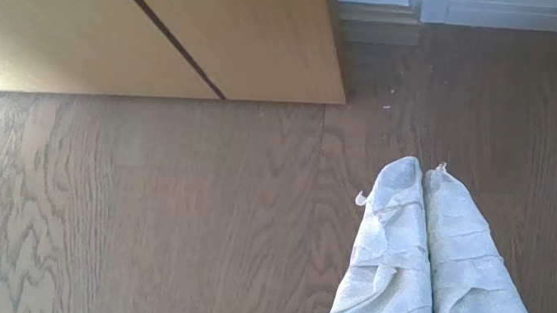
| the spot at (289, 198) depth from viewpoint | 69.2 centimeters |
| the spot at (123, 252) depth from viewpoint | 70.9 centimeters |
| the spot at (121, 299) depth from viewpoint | 69.7 centimeters |
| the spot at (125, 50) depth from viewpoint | 59.2 centimeters |
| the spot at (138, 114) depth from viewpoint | 74.6 centimeters |
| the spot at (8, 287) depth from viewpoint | 72.8 centimeters |
